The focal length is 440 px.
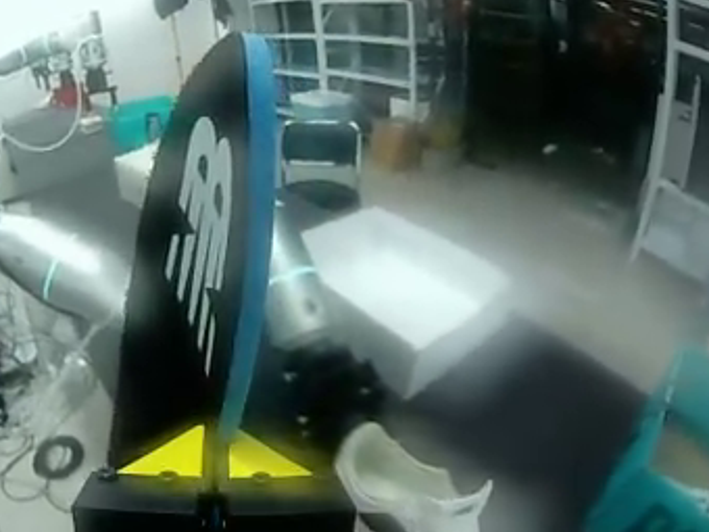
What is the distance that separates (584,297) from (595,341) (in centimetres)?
35.9

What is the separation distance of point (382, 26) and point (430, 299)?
12.474ft

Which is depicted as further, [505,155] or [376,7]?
[505,155]

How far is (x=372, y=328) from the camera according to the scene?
2.177 feet

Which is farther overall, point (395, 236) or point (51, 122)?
point (51, 122)

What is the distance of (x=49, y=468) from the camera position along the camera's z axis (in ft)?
3.806

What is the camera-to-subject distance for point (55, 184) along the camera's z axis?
138.3cm

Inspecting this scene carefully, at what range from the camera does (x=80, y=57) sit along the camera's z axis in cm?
120.8

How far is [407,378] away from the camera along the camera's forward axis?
62.7cm

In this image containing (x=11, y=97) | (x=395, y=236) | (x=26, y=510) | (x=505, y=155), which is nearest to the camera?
(x=395, y=236)

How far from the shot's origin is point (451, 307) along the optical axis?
2.278 feet

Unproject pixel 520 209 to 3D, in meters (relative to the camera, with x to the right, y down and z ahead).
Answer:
(1.244, -0.396, 3.075)

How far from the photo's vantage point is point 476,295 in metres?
0.722

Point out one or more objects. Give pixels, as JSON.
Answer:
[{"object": "insole", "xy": [197, 266]}]

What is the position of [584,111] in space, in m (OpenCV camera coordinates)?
(2.675, -1.615, 4.209)

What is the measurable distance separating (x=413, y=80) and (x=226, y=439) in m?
3.628

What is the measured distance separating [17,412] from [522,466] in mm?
1782

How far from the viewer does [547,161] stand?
4040 mm
